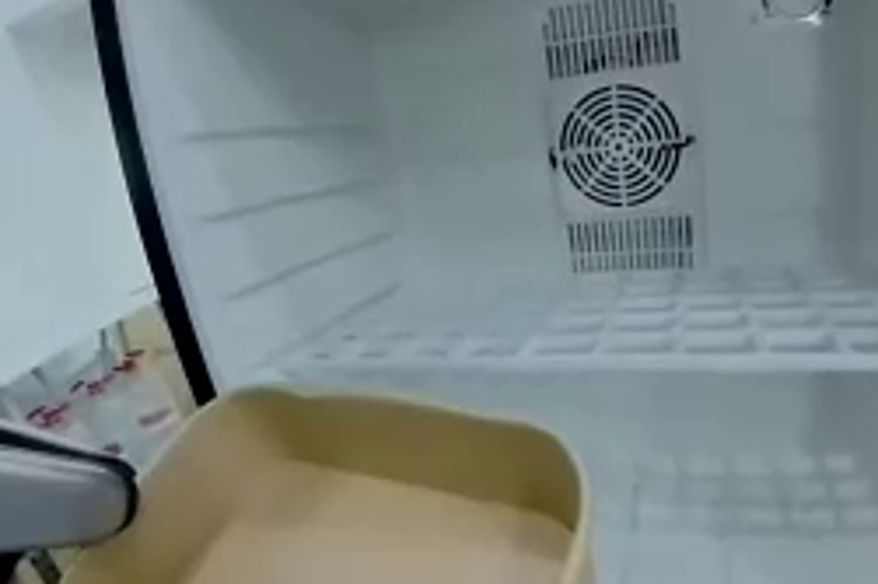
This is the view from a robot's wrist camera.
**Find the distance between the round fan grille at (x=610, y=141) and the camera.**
331 mm.

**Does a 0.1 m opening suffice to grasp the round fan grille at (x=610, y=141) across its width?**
Yes.

